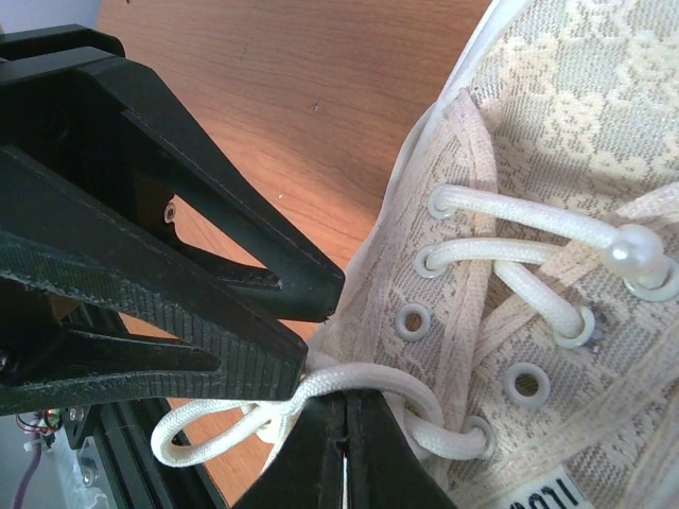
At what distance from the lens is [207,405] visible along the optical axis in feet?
0.337

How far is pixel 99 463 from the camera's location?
0.320m

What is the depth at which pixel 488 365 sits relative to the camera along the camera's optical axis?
0.281 ft

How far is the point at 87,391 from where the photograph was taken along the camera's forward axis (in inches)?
3.56

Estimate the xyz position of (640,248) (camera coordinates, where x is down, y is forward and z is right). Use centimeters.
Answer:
(-0.1, 7.1, 5.2)

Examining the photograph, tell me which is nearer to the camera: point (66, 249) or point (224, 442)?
point (66, 249)

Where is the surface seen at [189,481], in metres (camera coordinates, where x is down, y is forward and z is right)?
(0.139, 0.250, -0.092)

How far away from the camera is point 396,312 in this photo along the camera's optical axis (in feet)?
0.323

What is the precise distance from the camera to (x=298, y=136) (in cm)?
22.1

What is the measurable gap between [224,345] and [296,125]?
0.169 metres

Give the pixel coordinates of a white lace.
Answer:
[366, 375]

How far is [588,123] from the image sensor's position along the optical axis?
98 millimetres

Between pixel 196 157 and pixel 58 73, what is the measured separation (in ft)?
0.108

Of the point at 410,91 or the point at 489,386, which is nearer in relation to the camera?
the point at 489,386

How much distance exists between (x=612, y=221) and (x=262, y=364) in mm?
71

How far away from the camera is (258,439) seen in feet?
0.683

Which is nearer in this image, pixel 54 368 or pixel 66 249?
pixel 66 249
